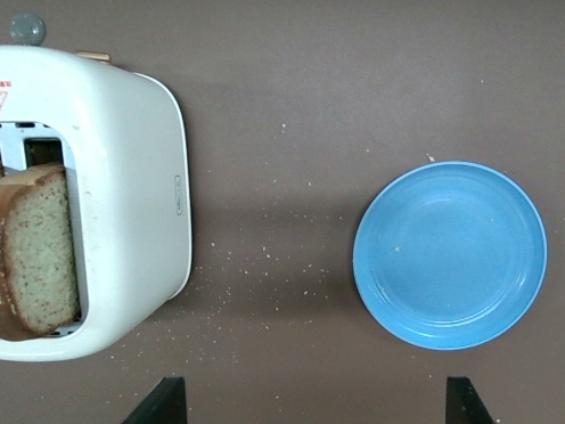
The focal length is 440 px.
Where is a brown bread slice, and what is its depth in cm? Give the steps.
Pixel: (26, 270)
Edge pixels: (15, 173), (31, 338)
Size in the image = sqrt((31 - 15)^2 + (338 - 173)^2) = 166 px
Real size: about 10.1 cm
Depth = focal length * real size / size in the image = 440 * 10.1 / 166 = 26.8 cm
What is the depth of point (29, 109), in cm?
28.6
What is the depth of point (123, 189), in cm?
31.3
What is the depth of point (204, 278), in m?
0.473
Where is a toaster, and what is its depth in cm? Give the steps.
Pixel: (51, 105)
Edge pixels: (84, 57), (84, 355)
Size in the image = 355 - 57 = 298 px
Real size: about 20.9 cm
Depth = focal length * real size / size in the image = 440 * 20.9 / 298 = 30.9 cm
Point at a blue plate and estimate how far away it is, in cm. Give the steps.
Pixel: (451, 239)
Edge pixels: (353, 255), (546, 255)
Size in the image = 546 - 353 = 193 px
Real size: about 19.9 cm
Depth = focal length * real size / size in the image = 440 * 19.9 / 193 = 45.4 cm
